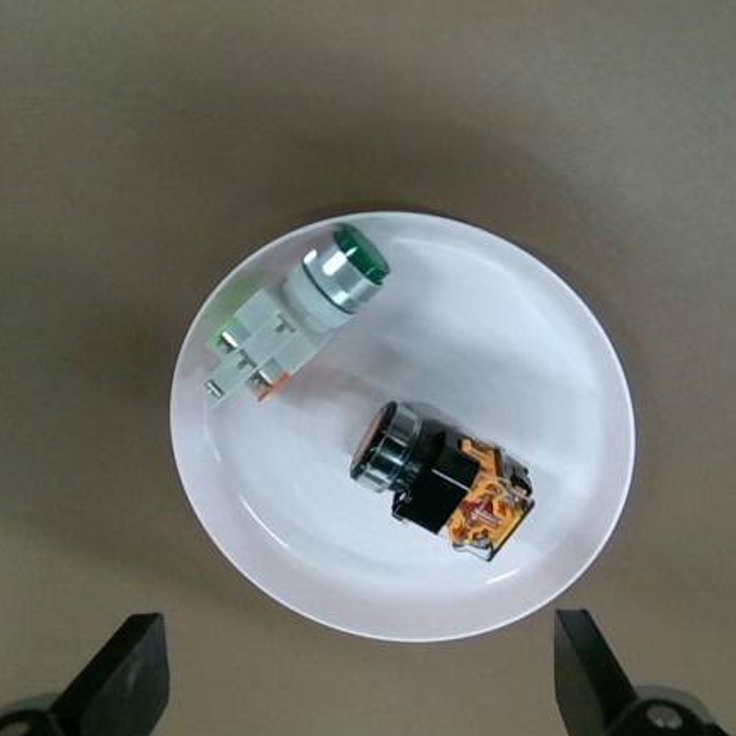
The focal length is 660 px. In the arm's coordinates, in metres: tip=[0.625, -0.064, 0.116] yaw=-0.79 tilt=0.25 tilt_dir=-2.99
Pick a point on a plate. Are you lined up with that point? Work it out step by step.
Plate: pixel (473, 330)
Where the gripper would land: (407, 468)
Offset right in the picture ≈ 0.022 m
Offset up in the picture ≈ 0.047 m
Picture right, in the arm's axes = (cos(yaw), sin(yaw)) = (cos(-0.79), sin(-0.79)) = (0.704, -0.710)
Picture up, in the arm's axes = (-sin(yaw), cos(yaw)) = (0.710, 0.704)
Move = offset right * picture right + offset up * picture up = 0.022 * (0.704, -0.710) + 0.047 * (0.710, 0.704) = (0.049, 0.017) m
New position = tip + move = (0.625, -0.064) + (0.049, 0.017) = (0.674, -0.047) m
Length of the move = sqrt(0.049^2 + 0.017^2) = 0.052 m
Lined up (within 0.02 m)? 0.052 >= 0.02, so no
